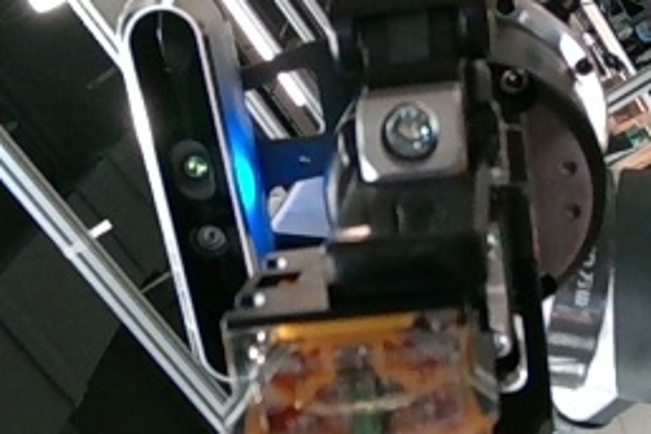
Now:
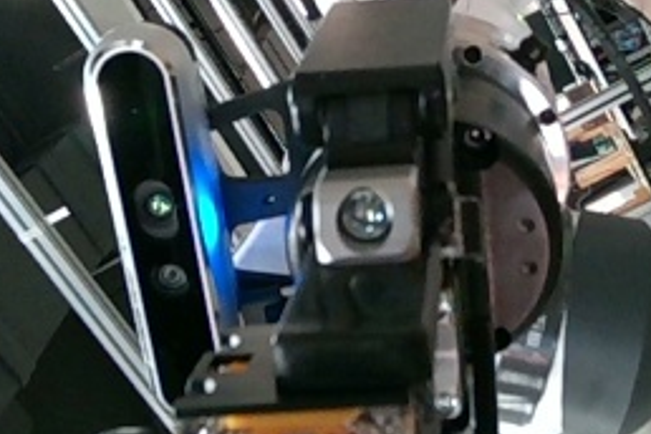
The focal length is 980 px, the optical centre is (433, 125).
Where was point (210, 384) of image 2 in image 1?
[260, 299]
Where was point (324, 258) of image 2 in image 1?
[369, 176]
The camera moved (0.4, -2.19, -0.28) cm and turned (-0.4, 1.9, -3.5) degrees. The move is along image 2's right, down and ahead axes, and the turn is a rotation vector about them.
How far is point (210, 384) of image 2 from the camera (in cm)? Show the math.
Same point in image 1: (260, 299)
Lens distortion: small
Without the rotation = (260, 299) rotated by (0.4, -1.9, 3.5) degrees = (216, 281)
Shift in y = 281 - 384 = -103 px
Pixels from centre = 281 - 125 = 156 px
Depth = (focal length × move down - pixels from centre × move ahead) / shift = (980 × (-2.19) - 156 × (-0.28)) / (-103) = (-2146.2 - (-43.68)) / (-103) = -2102.52 / (-103) = 20.4 cm
